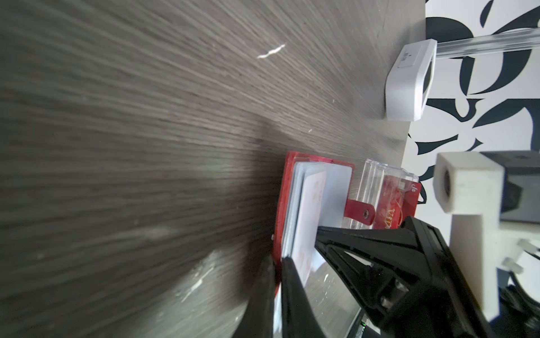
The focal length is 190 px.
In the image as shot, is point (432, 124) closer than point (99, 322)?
No

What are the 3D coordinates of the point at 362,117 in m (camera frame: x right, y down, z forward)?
(0.111, -0.054, 0.232)

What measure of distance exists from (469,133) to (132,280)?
85.8 cm

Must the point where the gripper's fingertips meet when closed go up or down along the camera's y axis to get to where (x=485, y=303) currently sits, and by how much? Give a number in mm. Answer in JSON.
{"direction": "down", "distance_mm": 22}

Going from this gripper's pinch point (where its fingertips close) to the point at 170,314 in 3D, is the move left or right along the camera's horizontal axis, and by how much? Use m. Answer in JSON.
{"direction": "left", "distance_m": 0.043}

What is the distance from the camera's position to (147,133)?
0.06 meters

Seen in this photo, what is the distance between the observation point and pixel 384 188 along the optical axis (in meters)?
0.29

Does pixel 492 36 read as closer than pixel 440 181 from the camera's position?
No

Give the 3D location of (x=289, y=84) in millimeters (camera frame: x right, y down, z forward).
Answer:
(10, -44, 111)

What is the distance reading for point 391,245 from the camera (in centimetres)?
13.9

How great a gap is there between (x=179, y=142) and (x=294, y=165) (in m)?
0.06

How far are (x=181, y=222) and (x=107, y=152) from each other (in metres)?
0.04

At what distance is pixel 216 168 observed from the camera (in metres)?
0.08

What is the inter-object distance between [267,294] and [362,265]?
129 millimetres

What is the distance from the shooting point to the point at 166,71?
2.47 inches

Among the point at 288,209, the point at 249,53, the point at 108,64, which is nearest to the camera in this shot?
the point at 108,64

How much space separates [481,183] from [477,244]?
3.5 centimetres

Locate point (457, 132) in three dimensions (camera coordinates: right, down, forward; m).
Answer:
(0.594, -0.098, 0.604)

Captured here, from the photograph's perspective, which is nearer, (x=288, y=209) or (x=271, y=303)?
(x=271, y=303)

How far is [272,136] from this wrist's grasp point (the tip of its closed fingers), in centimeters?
6.7

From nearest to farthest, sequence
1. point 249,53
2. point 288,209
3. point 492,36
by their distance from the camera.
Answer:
point 249,53 → point 288,209 → point 492,36

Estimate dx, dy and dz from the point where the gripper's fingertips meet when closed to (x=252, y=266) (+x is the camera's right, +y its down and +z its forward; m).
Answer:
(-0.012, 0.007, 0.021)

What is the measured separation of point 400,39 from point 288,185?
35.6 cm

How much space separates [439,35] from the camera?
0.57 metres

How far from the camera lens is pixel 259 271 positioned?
3.24 inches

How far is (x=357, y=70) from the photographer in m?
0.19

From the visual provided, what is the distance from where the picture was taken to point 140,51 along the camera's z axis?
0.185 feet
